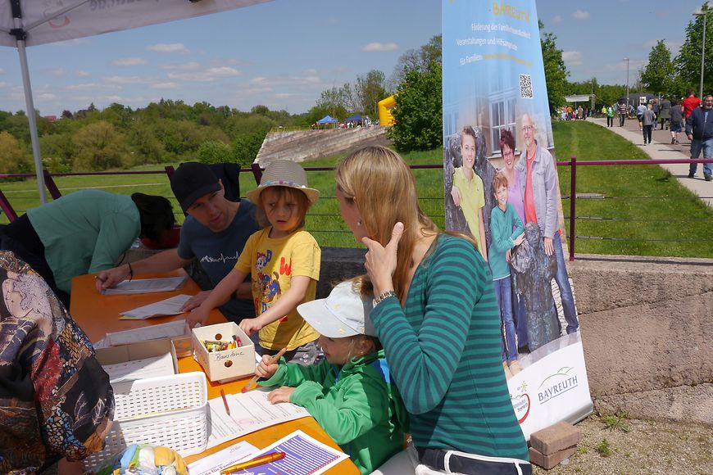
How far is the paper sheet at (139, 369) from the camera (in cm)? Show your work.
Edges: (107, 374), (173, 362)
Real size ≈ 23.8 cm
Size in the image = √((173 - 107)² + (374 - 362)²) = 67 px
Focal length ≈ 540 px
Distance = focal length · real size / size in the image = 540 · 23.8 / 67 = 191.8 cm
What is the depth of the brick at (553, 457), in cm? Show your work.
Edges: (529, 451), (576, 449)
Real size ≈ 29.1 cm
Size in the image = √((576 - 529)² + (451 - 449)²) = 47 px
Distance = focal length · real size / size in the image = 540 · 29.1 / 47 = 334.3 cm
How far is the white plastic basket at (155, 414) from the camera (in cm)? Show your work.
Edges: (88, 459), (207, 443)
Real size ≈ 32.5 cm
Size in the image = √((207 - 88)² + (459 - 443)²) = 120 px
Distance = focal length · real size / size in the image = 540 · 32.5 / 120 = 146.2 cm
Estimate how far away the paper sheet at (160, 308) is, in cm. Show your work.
Edges: (119, 318), (192, 295)
Real size ≈ 39.8 cm
Size in the image = √((192 - 119)² + (318 - 295)²) = 77 px
Distance = focal length · real size / size in the image = 540 · 39.8 / 77 = 279.1 cm
